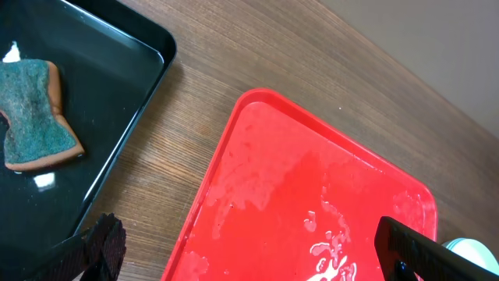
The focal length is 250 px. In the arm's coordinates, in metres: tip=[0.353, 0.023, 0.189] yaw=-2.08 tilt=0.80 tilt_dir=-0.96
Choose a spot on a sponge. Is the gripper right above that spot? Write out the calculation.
Sponge: at (42, 144)
Where the gripper would land: (173, 213)
Gap right in the picture ≈ -0.116 m
Gap up in the picture ≈ 0.056 m
Picture right, in the arm's axes = (cos(yaw), sin(yaw)) = (cos(-2.08), sin(-2.08)) = (-0.487, -0.873)
Picture up, in the arm's axes = (-sin(yaw), cos(yaw)) = (0.873, -0.487)
Move = gap right × picture right + gap up × picture up = -0.116 × (-0.487, -0.873) + 0.056 × (0.873, -0.487) = (0.105, 0.074) m
Target = tip + move = (0.353, 0.023) + (0.105, 0.074) = (0.458, 0.097) m
Length of the move = √(0.105² + 0.074²) = 0.128 m
Lined up (within 0.02 m)? 0.128 ≥ 0.02, so no
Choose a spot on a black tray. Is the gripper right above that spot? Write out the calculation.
Black tray: at (110, 49)
Where the gripper would land: (173, 213)
Gap right in the picture ≈ -0.083 m
Gap up in the picture ≈ 0.175 m
Picture right, in the arm's axes = (cos(yaw), sin(yaw)) = (cos(-2.08), sin(-2.08)) = (-0.487, -0.873)
Picture up, in the arm's axes = (-sin(yaw), cos(yaw)) = (0.873, -0.487)
Move = gap right × picture right + gap up × picture up = -0.083 × (-0.487, -0.873) + 0.175 × (0.873, -0.487) = (0.193, -0.013) m
Target = tip + move = (0.353, 0.023) + (0.193, -0.013) = (0.546, 0.010) m
Length of the move = √(0.193² + (-0.013)²) = 0.193 m
Lined up (within 0.02 m)? 0.193 ≥ 0.02, so no
